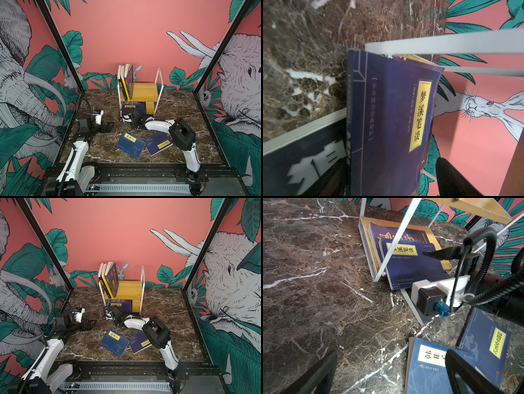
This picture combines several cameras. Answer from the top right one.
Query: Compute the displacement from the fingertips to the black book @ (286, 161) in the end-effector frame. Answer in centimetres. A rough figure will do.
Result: left: 8 cm / up: 1 cm / back: 1 cm
